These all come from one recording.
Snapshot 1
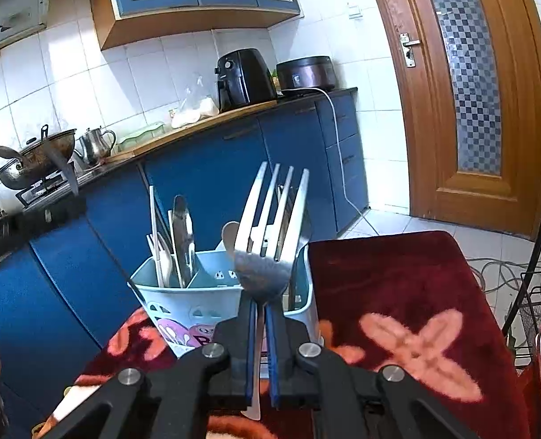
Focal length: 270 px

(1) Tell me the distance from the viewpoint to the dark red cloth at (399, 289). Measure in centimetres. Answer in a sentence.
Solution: From the viewpoint of this photo, the dark red cloth at (399, 289) is 34.7 centimeters away.
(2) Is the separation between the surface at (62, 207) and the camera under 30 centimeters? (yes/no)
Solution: Yes.
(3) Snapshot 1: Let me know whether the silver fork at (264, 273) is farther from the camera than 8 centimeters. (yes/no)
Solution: Yes.
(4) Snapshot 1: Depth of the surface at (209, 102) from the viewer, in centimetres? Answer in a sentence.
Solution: Seen from the camera, the surface at (209, 102) lies at a depth of 104.5 centimeters.
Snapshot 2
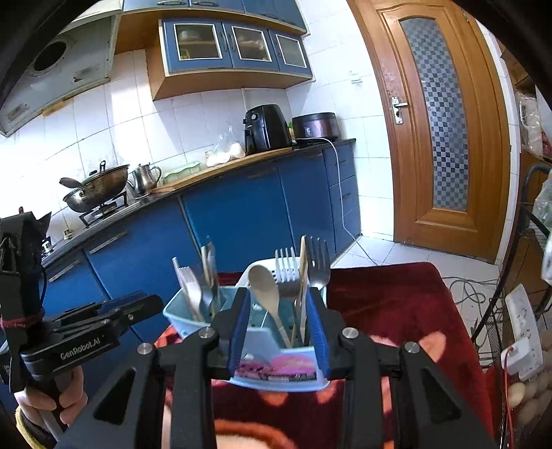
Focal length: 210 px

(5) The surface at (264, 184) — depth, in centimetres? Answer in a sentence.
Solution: From the viewpoint of this photo, the surface at (264, 184) is 89.4 centimeters away.
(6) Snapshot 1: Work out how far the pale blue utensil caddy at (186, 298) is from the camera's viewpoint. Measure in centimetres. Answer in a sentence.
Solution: The camera sees the pale blue utensil caddy at (186, 298) at a depth of 23.8 centimeters.
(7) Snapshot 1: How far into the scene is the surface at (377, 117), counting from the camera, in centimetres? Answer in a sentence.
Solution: Looking through the camera, the surface at (377, 117) is about 139.3 centimeters away.
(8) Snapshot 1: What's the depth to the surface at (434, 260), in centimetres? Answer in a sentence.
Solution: Measured from the camera, the surface at (434, 260) is 37.5 centimeters away.
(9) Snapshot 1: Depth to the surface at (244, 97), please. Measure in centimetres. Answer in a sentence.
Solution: The distance between the lens and the surface at (244, 97) is 112.0 centimeters.
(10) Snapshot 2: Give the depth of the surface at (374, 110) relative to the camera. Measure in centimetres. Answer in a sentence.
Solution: The depth of the surface at (374, 110) is 111.6 centimeters.
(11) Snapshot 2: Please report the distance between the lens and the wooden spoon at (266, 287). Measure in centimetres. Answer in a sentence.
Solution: The wooden spoon at (266, 287) sits 22.5 centimeters from the camera.
